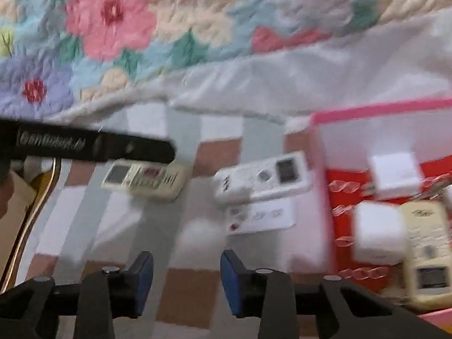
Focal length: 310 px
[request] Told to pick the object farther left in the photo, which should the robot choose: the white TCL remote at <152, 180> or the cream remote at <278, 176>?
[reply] the white TCL remote
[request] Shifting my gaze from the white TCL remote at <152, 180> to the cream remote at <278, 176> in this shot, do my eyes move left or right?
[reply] right
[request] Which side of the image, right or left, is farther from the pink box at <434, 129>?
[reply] left
